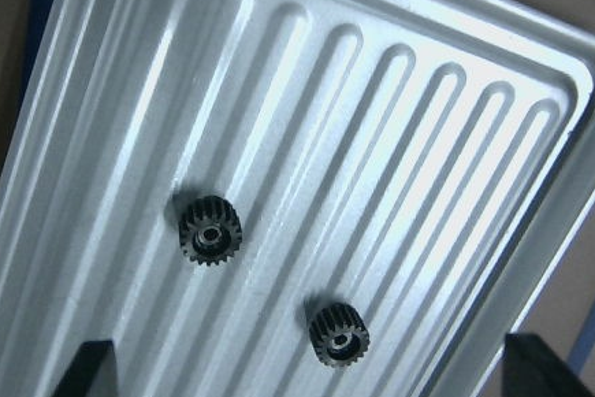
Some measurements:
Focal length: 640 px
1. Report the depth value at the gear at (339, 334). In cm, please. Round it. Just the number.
24
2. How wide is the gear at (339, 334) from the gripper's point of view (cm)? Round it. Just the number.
2
